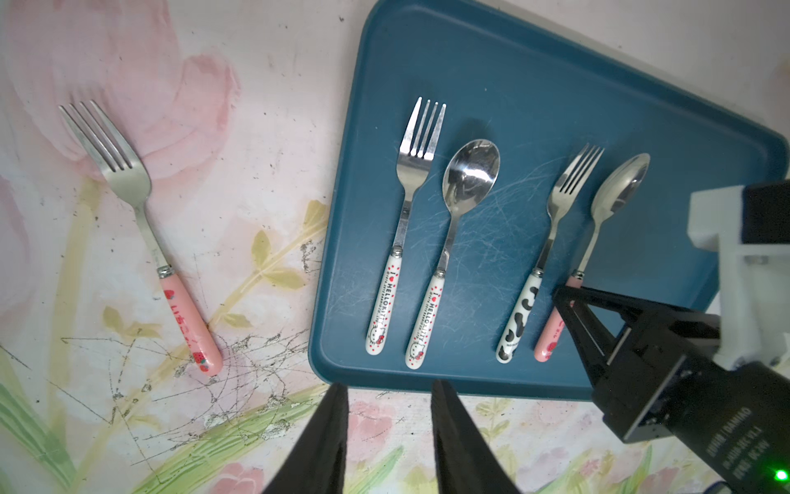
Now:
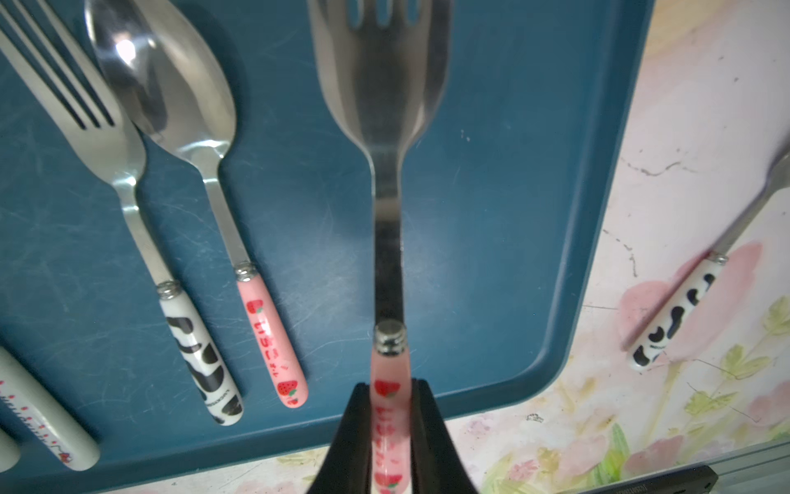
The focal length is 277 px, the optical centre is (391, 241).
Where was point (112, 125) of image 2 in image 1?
[573, 196]
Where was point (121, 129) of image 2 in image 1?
[573, 197]
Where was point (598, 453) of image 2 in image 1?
[632, 466]
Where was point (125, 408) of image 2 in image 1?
[448, 335]
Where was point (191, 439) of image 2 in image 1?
[458, 370]
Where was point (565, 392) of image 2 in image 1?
hidden
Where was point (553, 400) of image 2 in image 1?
hidden
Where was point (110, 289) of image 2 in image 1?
[505, 263]
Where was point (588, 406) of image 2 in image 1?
hidden
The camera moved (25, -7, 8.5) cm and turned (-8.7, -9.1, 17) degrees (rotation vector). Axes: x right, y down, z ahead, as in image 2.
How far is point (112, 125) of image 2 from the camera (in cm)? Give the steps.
Same point in image 1: (573, 196)
Lens distortion: small
Without the rotation = (573, 196) rotated by (8.7, 9.1, -17) degrees = (623, 73)
Disparity in x = 623 − 112 = 511 px
Pixels from centre = 623 − 391 = 232 px
Depth = (focal length × move right − pixels from centre × move ahead) / disparity = (277 × 25 − 232 × 8.5) / 511 = (6925 − 1972) / 511 = 4953 / 511 = 9.7 cm
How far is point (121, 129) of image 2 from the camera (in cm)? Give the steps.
Same point in image 1: (573, 197)
Lens distortion: small
Without the rotation = (573, 197) rotated by (8.7, 9.1, -17) degrees = (624, 75)
Disparity in x = 624 − 121 = 503 px
Pixels from centre = 624 − 391 = 233 px
Depth = (focal length × move right − pixels from centre × move ahead) / disparity = (277 × 25 − 233 × 8.5) / 503 = (6925 − 1980.5) / 503 = 4944.5 / 503 = 9.8 cm
